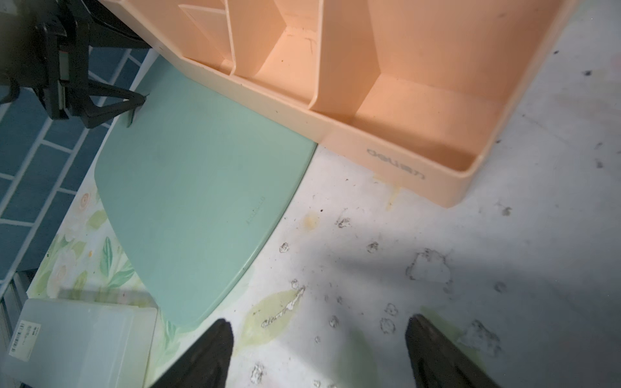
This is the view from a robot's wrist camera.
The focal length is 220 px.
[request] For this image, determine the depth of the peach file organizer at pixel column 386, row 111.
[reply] 150 mm
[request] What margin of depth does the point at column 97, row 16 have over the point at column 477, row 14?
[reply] 139 mm
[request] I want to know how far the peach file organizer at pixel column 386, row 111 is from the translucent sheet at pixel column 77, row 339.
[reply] 339 mm
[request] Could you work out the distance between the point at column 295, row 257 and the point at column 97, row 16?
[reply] 317 mm
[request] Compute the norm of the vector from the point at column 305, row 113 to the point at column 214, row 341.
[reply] 111 mm
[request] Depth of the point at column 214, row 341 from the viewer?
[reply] 81 mm
